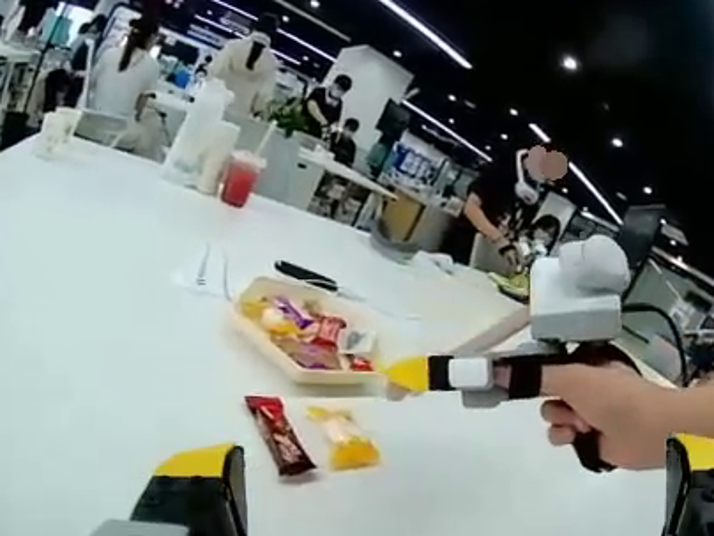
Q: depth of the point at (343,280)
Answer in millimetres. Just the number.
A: 757
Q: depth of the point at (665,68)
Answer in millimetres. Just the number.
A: 2064
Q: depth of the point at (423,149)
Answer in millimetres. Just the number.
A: 5490
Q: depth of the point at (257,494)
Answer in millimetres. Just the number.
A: 239
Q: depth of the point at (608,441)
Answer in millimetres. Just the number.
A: 191
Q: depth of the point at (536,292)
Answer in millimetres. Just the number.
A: 239
